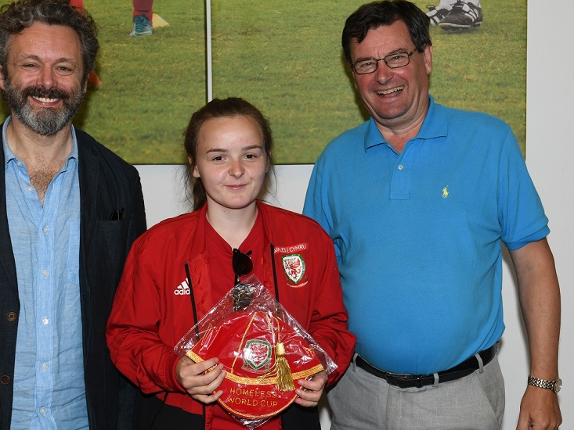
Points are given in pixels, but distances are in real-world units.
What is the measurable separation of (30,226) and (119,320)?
0.41 m

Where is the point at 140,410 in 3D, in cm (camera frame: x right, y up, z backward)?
(-47, -63, -213)

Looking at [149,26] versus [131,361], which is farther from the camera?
[149,26]

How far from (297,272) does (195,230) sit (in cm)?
35

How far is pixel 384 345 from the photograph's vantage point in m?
2.25

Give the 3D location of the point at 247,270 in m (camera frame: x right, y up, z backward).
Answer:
(-0.12, -0.17, -1.99)

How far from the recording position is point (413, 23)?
7.81 feet

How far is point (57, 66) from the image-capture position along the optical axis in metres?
2.17

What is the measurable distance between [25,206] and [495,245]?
158cm

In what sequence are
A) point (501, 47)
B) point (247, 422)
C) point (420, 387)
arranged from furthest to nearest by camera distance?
1. point (501, 47)
2. point (420, 387)
3. point (247, 422)

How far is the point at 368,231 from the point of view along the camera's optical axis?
2318mm

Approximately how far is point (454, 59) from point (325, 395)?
166 centimetres

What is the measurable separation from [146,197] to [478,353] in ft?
5.35

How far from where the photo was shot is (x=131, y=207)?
235 centimetres

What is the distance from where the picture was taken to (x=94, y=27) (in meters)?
2.40

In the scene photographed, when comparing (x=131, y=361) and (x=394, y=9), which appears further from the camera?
(x=394, y=9)

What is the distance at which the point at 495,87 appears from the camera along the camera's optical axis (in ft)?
9.81

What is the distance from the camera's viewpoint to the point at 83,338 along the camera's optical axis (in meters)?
2.11

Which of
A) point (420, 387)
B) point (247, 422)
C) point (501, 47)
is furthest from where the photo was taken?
point (501, 47)

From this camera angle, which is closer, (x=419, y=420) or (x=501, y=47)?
(x=419, y=420)

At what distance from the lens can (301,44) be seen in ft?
9.86

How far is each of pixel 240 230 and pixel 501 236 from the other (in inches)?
36.5

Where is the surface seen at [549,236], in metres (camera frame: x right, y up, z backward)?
(1.16, -0.10, -3.08)
